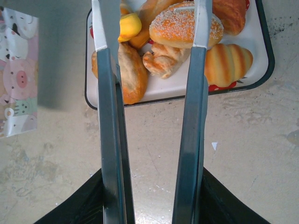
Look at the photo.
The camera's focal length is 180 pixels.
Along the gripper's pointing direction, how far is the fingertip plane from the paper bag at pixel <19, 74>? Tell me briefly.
About 9.3 inches.

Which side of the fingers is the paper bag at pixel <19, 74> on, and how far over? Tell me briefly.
9.1 inches to the left.

